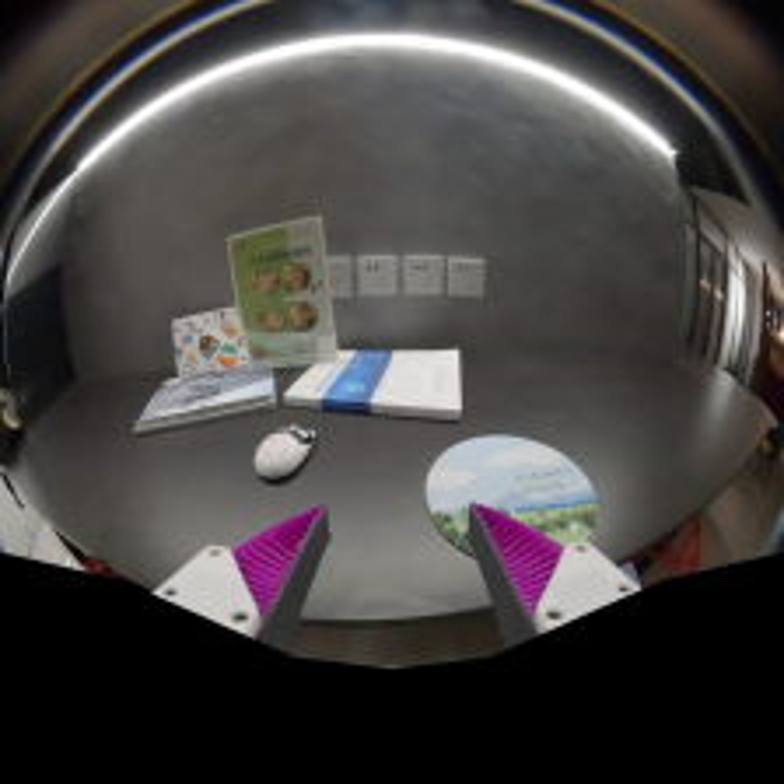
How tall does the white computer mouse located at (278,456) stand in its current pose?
3.6 centimeters.
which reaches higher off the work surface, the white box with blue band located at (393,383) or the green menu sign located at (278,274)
The green menu sign.
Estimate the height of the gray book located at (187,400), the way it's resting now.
2.6 centimeters.
